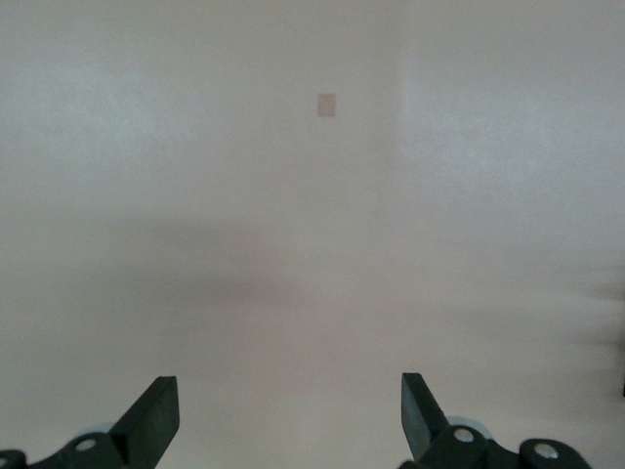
(1) How far does the point at <227, 185> lie from the point of view of this shot in mm? Roughly is fine. Write numbers in words.
Solution: five hundred thirty-two millimetres
(2) How far is it from the point at <45, 18> over to the point at <496, 90> in mm? Roughly is fine. Write numbers in words.
Solution: six hundred eleven millimetres
(3) Estimate the real-world distance between the point at <252, 253> and the point at <490, 409>. Measure in mm. Roughly is fine. Write numbers in words.
Solution: four hundred twenty-five millimetres
(4) What's the z-distance of the point at <490, 409> from the camera in mm? Roughly is fine. Write numbers in words.
Solution: five hundred sixty-three millimetres
(5) Need depth of the point at <142, 232> from the camera. Measure in mm. Roughly is fine. Write numbers in words.
Solution: five hundred forty-nine millimetres
